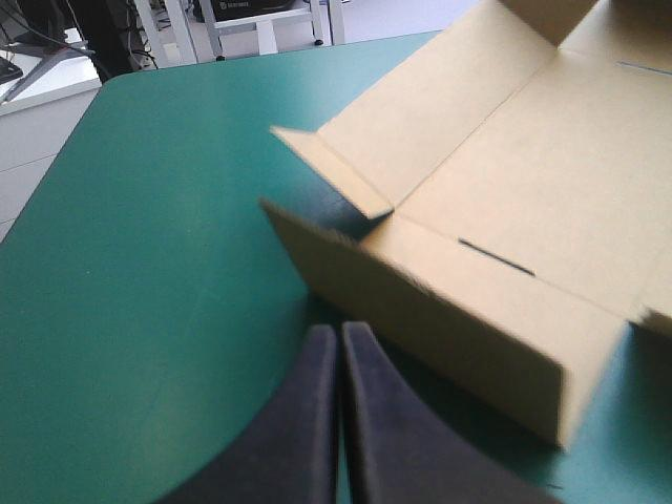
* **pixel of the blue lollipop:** Blue lollipop not found
* **shallower of pixel (132, 184) and pixel (348, 335):** Pixel (348, 335)
* **pixel of the box wall:** (452, 316)
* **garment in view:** No
